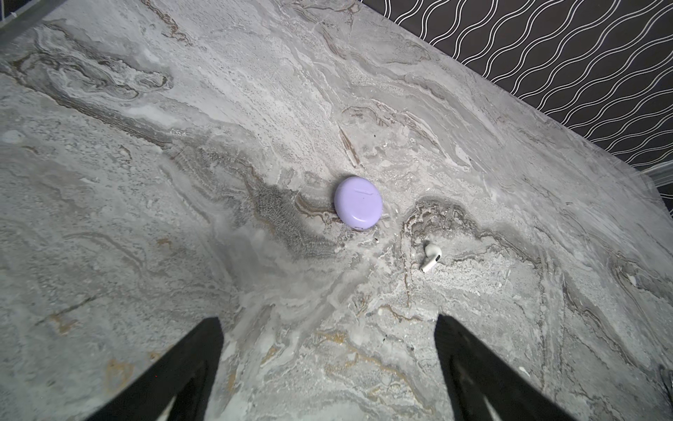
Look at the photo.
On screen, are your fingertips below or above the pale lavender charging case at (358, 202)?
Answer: below
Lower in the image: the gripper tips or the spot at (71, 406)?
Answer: the spot at (71, 406)
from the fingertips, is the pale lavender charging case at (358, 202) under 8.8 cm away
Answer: no
